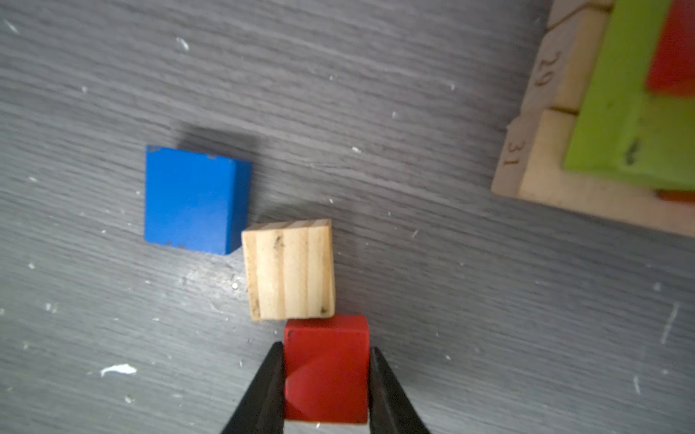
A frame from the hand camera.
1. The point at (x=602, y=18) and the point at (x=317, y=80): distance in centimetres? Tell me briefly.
Straight line: 7.9 centimetres.
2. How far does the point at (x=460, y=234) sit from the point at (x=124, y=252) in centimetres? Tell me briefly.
Roughly 13.0 centimetres in a straight line.
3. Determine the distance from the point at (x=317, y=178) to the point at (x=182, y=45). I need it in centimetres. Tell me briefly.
Roughly 6.2 centimetres in a straight line.
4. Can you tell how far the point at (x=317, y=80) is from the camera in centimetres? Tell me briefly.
8.2 centimetres.
